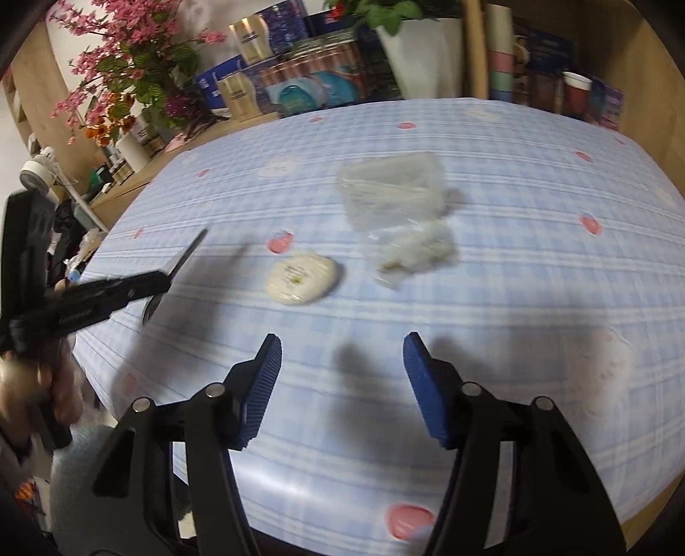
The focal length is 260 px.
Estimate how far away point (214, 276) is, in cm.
22.8
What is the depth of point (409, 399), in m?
0.131
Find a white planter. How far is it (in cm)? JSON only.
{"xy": [421, 55], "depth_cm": 33.8}
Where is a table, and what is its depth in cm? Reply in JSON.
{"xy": [514, 299], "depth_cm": 14.8}
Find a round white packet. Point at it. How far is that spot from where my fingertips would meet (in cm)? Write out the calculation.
Where the fingertips would meet: pixel (345, 346), depth ≈ 12.9 cm
Round white packet: pixel (302, 277), depth ≈ 18.2 cm
Forward = object depth - fingertip depth = 18.2 - 12.9 = 5.3 cm
Right of the fingertips ≈ -3.0 cm
Down from the fingertips ≈ -3.4 cm
Distance = sqrt(forward^2 + right^2 + down^2) = sqrt(5.3^2 + (-3.0)^2 + (-3.4)^2) = 7.0 cm
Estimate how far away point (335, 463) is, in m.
0.117
